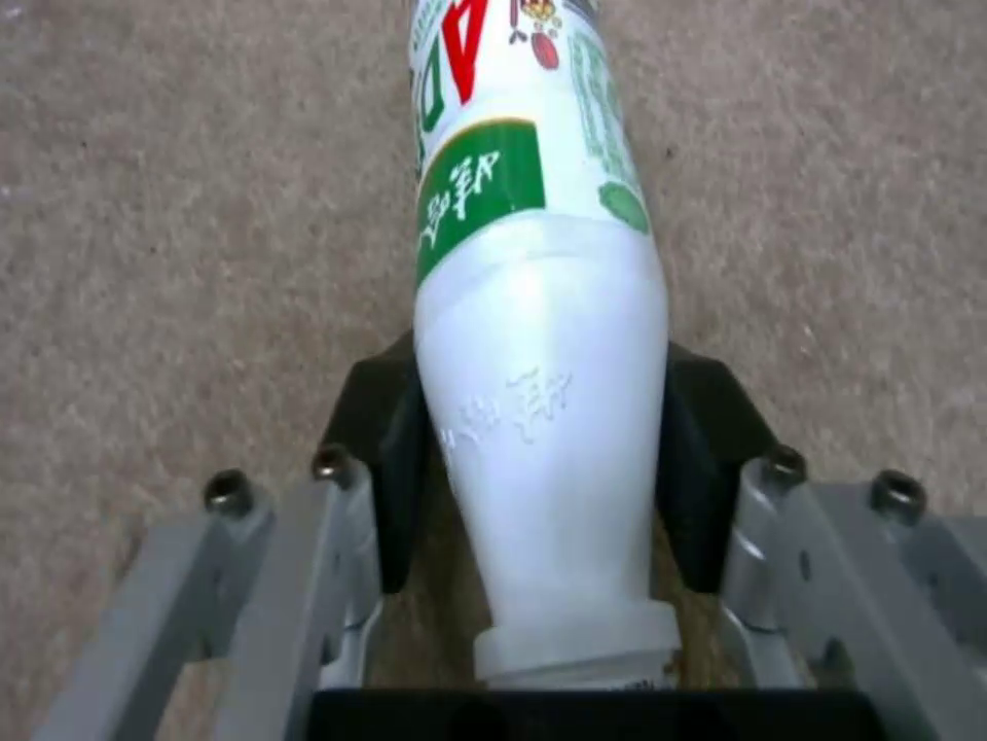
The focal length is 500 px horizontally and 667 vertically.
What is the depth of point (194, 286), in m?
0.127
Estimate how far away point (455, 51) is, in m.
0.108
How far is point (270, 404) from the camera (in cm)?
11.8
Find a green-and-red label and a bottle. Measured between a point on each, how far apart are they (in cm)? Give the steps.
Green-and-red label: at (484, 176), depth ≈ 9.5 cm
Bottle: at (543, 312), depth ≈ 8.6 cm
Offset in the image plane ≈ 2.3 cm
Depth offset = 9.5 - 8.6 = 0.9 cm
Straight-line distance = sqrt(offset in the image plane^2 + depth offset^2) = sqrt(2.3^2 + 0.9^2) = 2.5 cm
